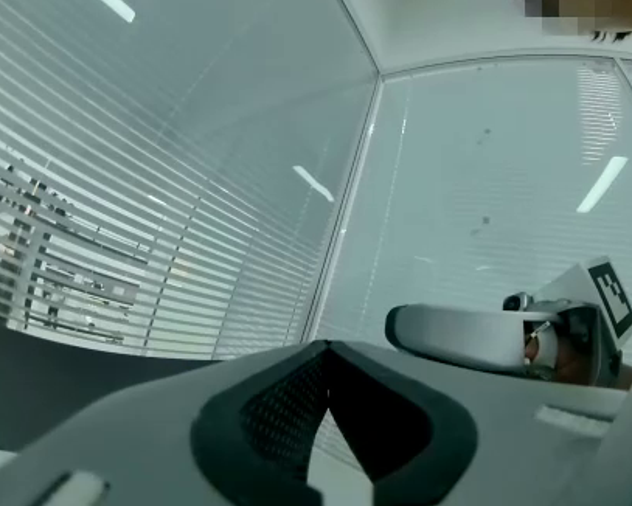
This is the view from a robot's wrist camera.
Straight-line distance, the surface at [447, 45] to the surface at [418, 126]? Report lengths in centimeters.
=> About 59.9 centimeters, straight-line.
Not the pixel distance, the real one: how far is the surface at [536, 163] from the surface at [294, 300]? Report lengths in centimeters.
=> Looks like 89.8 centimeters.
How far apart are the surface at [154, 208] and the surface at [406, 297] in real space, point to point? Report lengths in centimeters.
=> That's roughly 67.4 centimeters.
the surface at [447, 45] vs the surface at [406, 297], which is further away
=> The surface at [447, 45] is the more distant one.
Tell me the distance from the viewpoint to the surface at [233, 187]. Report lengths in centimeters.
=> About 51.6 centimeters.
